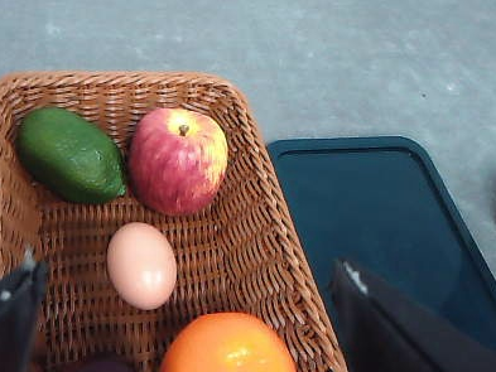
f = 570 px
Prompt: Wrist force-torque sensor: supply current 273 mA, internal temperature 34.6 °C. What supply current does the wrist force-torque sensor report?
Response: The wrist force-torque sensor reports a supply current of 273 mA.

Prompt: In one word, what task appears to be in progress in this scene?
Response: Sorting

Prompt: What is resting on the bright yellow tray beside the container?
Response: The tray is dark blue rather than bright yellow, and no item is visible resting on it.

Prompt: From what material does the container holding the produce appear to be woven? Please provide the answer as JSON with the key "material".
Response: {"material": "wicker"}

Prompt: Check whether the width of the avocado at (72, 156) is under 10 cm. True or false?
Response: true

